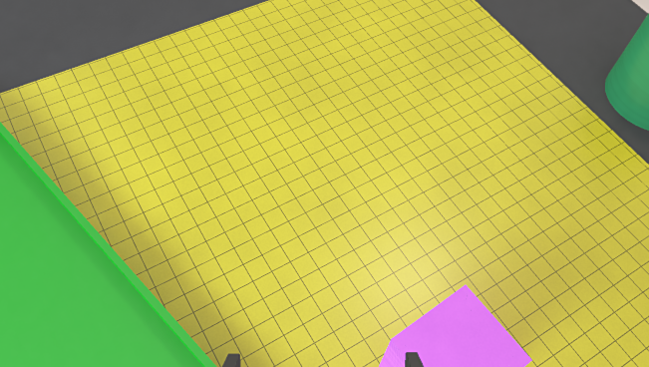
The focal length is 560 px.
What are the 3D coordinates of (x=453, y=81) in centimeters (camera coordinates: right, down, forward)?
(7.3, -5.8, 31.6)

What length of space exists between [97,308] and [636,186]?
0.861 feet

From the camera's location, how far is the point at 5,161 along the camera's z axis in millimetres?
271

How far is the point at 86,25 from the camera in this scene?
0.330 m

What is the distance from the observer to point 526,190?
0.278m

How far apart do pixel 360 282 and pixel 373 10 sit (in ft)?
0.592

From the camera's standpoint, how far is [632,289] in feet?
0.821

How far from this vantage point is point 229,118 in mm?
295

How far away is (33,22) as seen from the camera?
12.99 inches

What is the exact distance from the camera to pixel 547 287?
9.82 inches

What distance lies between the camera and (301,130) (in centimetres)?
29.3

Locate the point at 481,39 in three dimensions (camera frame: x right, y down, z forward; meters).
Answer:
(0.095, -0.087, 0.336)

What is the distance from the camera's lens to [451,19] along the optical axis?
34.5cm

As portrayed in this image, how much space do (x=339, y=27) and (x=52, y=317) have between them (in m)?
0.218

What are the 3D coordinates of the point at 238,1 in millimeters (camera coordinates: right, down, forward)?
(-53, -112, 347)
